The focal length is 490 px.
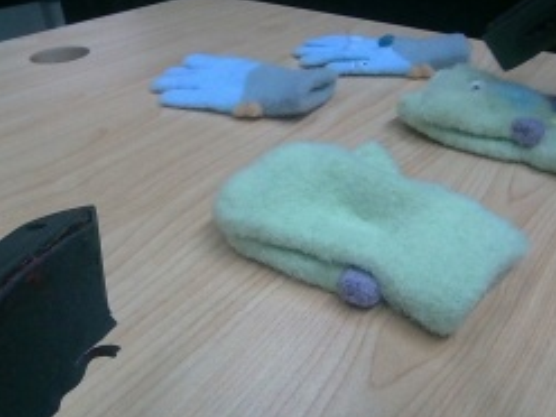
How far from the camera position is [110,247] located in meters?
0.208

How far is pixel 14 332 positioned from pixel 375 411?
10.7cm

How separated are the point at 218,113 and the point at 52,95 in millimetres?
130

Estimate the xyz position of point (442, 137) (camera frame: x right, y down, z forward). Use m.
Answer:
(0.093, -0.040, 0.271)

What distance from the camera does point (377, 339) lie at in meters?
0.163

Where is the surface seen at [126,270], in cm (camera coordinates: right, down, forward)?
(-6.0, 2.5, 19.6)

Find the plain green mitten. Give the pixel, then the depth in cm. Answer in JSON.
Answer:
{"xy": [366, 234], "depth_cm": 17.9}

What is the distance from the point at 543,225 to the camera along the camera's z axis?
0.211 m

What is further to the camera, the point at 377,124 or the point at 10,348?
the point at 377,124

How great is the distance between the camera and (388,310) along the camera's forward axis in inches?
6.83

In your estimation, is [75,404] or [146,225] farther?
[146,225]

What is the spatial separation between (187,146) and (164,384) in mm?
158

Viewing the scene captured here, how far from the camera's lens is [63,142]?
0.955ft

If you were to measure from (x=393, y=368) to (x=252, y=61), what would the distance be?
0.271 meters

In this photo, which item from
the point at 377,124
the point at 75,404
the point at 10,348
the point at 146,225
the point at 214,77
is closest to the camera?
the point at 10,348

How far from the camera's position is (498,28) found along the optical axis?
0.811 feet

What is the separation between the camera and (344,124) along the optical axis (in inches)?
11.76

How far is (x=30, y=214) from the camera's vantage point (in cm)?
23.1
